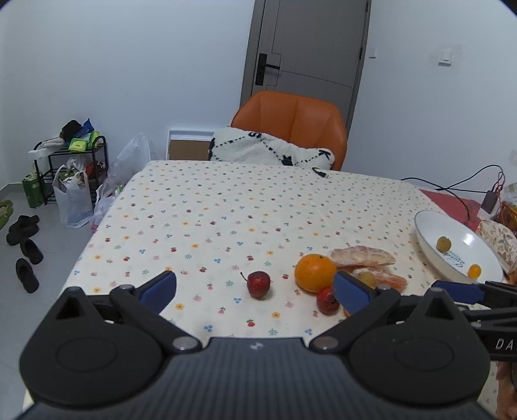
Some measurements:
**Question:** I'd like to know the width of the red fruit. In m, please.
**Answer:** 0.024

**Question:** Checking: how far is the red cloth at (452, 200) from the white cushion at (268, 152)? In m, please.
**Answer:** 0.696

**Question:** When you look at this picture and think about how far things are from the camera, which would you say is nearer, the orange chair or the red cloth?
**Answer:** red cloth

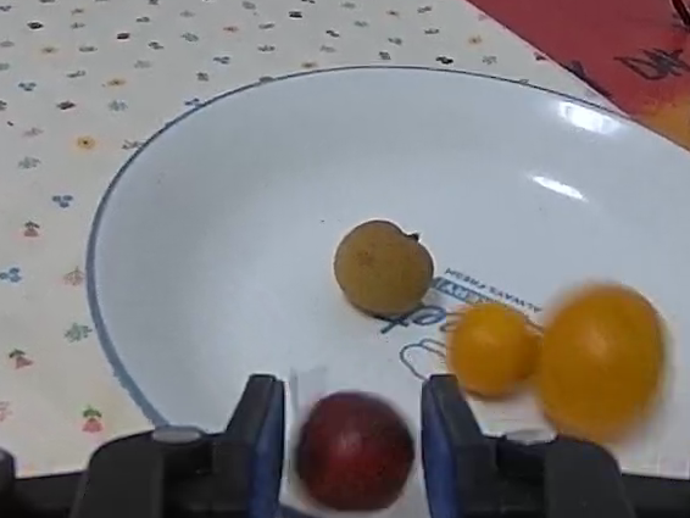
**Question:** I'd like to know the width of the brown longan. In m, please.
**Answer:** 0.029

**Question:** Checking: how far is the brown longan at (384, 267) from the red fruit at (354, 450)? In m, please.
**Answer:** 0.120

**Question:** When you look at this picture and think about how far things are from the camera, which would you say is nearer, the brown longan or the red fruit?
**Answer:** red fruit

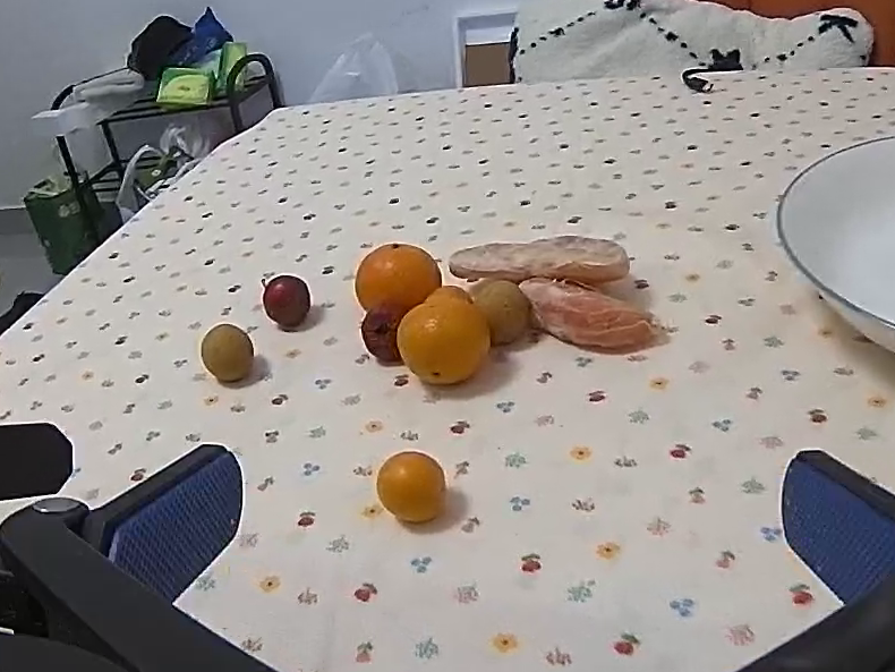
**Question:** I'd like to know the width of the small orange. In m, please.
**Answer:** 0.025

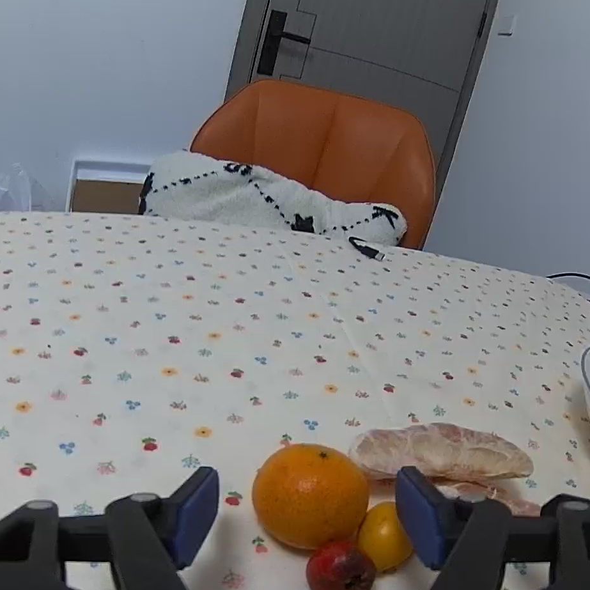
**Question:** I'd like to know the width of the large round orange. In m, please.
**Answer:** 0.044

